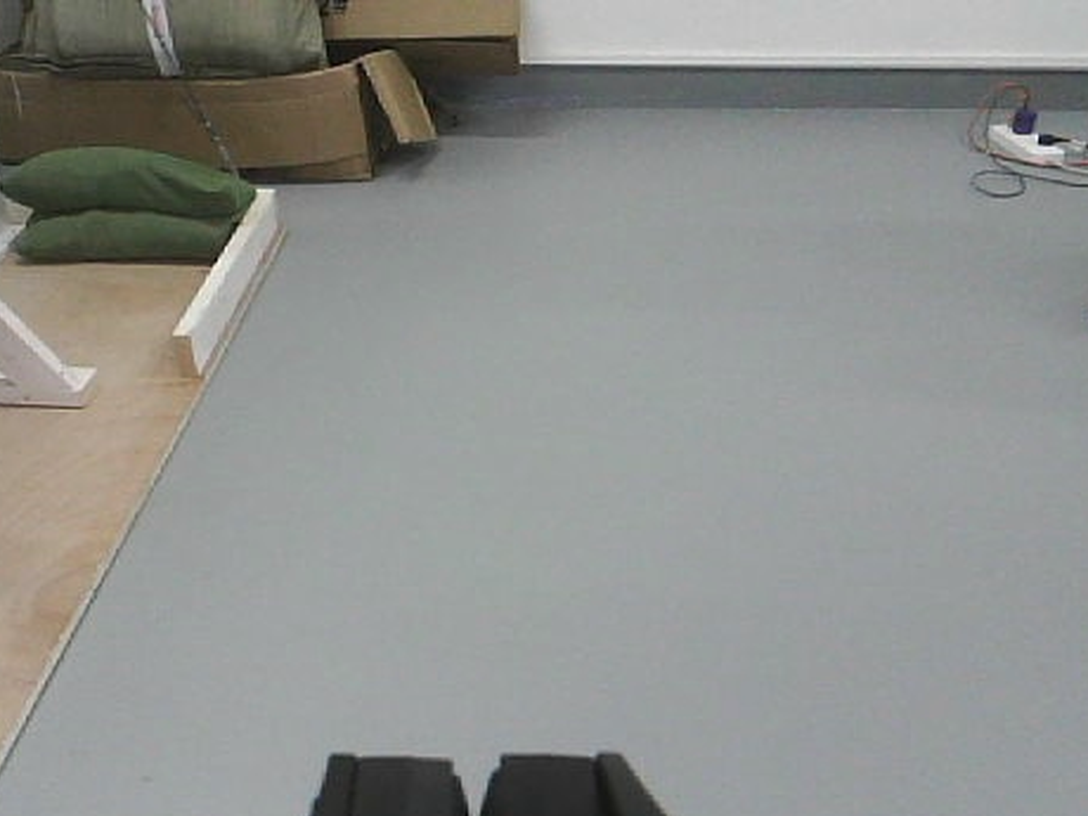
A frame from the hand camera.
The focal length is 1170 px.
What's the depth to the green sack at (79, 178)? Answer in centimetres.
About 230.8 cm.
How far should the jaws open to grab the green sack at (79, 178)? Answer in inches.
About 4.7 in.
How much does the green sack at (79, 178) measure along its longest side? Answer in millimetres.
About 482 mm.
